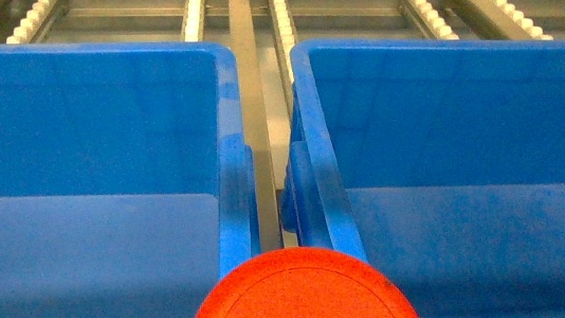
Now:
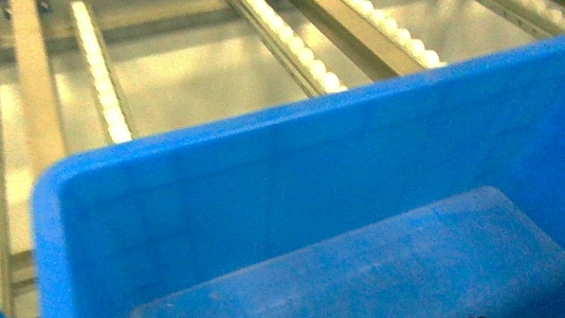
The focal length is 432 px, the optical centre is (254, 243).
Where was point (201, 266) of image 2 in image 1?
[360, 172]
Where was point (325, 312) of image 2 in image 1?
[452, 235]
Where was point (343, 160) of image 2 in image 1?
[504, 103]
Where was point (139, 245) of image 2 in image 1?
[328, 130]
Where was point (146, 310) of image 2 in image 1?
hidden
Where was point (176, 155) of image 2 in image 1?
[385, 55]
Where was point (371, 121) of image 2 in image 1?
[539, 71]
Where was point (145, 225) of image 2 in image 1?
[340, 112]
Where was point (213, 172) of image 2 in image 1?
[404, 80]
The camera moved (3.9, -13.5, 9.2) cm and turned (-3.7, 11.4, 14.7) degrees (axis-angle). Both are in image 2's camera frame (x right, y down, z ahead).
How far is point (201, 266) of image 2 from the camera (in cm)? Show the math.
Match in image 1: (360, 172)
Lens distortion: small
Corrected for the turn = (360, 172) rotated by (3.7, -11.4, -14.7) degrees = (249, 132)
Shift in y = 132 − 266 = -134 px
Pixels from centre = 132 − 243 = -111 px
Depth = (focal length × move down − pixels from centre × move ahead) ÷ shift = (432 × (-13.5) − (-111) × 9.2) ÷ (-134) = (-5832 − (-1021.2)) ÷ (-134) = -4810.8 ÷ (-134) = 35.9 cm
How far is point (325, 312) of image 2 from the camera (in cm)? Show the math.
Match in image 1: (452, 235)
Lens distortion: small
Corrected for the turn = (452, 235) rotated by (3.7, -11.4, -14.7) degrees = (346, 172)
Shift in y = 172 − 312 = -140 px
Pixels from centre = 172 − 243 = -71 px
Depth = (focal length × move down − pixels from centre × move ahead) ÷ shift = (432 × (-13.5) − (-71) × 9.2) ÷ (-140) = (-5832 − (-653.2)) ÷ (-140) = -5178.8 ÷ (-140) = 37.0 cm
